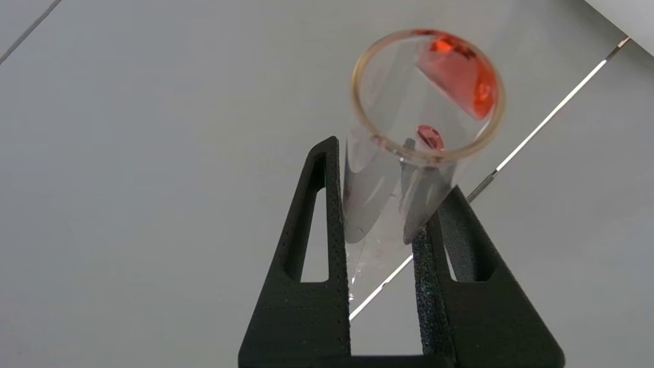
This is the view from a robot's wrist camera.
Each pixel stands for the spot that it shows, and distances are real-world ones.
need distance pixel column 402, row 292 to pixel column 185, row 37
Use a full sentence.
Measured point to point, pixel column 402, row 292 and pixel column 185, row 37 are 11.8 inches apart.

Compute the norm of the vector from pixel column 261, row 145 to pixel column 331, row 322. Use a full sentence.
Measured point to point, pixel column 261, row 145 and pixel column 331, row 322 are 12.2 inches apart.

closer one? pixel column 402, row 292 / pixel column 331, row 322
Use a full sentence.
Weighing pixel column 402, row 292 against pixel column 331, row 322 for camera distance, the nearer is pixel column 331, row 322.

